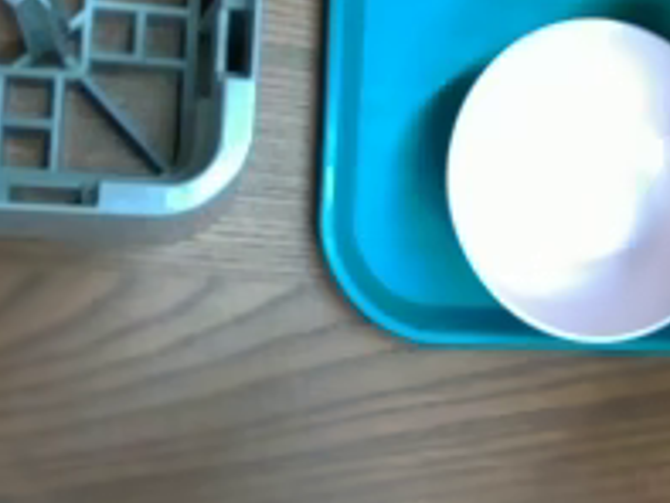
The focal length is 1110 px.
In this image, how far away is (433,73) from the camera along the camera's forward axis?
44.0 centimetres

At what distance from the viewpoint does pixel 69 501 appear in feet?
1.369

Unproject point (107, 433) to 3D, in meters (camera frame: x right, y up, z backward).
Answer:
(-0.079, -0.065, -0.420)

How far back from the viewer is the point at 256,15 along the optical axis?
1.065 ft

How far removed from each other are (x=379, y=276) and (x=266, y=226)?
4.7cm

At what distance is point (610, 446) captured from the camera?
0.454 metres

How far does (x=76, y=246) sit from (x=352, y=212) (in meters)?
0.100

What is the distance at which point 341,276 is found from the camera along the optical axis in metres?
0.421

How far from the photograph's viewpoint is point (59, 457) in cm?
41.7

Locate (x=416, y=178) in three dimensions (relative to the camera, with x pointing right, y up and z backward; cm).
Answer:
(3.3, 2.9, -43.8)

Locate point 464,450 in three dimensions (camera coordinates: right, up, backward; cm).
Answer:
(5.3, -7.9, -44.3)

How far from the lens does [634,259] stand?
415 mm

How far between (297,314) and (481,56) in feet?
0.414

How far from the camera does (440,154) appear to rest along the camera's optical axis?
440 mm

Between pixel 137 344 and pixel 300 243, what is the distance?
2.74 inches

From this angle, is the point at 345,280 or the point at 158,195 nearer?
the point at 158,195

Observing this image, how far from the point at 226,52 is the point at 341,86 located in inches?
4.12

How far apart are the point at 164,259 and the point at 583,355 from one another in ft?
0.561

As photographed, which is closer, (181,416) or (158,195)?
(158,195)

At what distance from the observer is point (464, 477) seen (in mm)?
443
